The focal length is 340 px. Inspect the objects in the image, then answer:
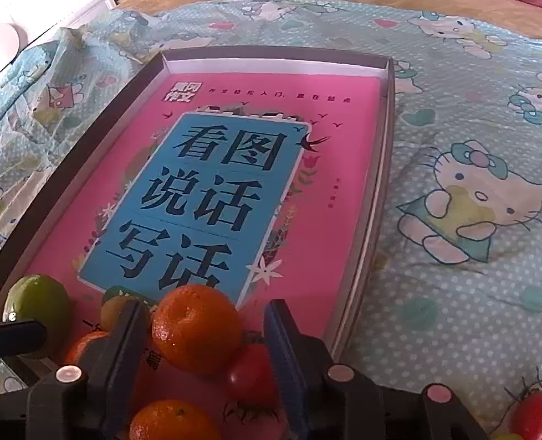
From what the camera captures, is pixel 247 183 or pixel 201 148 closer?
pixel 247 183

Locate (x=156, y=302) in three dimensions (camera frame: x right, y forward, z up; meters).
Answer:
(-0.064, 0.180, -0.047)

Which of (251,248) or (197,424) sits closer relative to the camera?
(197,424)

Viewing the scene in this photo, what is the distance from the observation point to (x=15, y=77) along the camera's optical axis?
436 millimetres

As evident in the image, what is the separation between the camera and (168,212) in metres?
0.215

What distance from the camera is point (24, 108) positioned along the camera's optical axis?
364 mm

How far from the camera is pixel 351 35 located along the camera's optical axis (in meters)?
0.335

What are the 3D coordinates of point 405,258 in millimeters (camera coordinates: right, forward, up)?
(77, 182, -21)

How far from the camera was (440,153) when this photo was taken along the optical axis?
0.222 meters

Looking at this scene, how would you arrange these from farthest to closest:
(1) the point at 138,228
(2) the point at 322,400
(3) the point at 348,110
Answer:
(3) the point at 348,110 → (1) the point at 138,228 → (2) the point at 322,400

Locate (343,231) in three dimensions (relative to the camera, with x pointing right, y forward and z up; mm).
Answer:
(41, 190, -6)

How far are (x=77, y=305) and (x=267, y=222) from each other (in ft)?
0.428

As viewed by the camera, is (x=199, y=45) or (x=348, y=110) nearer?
(x=348, y=110)

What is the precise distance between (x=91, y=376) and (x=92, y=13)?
1581 mm

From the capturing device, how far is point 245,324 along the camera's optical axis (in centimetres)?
16.8

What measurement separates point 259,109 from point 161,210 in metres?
0.114

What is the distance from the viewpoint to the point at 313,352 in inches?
3.54

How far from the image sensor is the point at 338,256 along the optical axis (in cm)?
18.2

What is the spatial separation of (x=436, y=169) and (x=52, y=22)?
1.431m

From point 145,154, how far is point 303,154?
0.407ft

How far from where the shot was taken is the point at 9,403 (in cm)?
5.8

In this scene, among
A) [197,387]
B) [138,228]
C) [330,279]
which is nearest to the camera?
[197,387]

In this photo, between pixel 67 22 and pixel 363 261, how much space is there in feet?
4.840
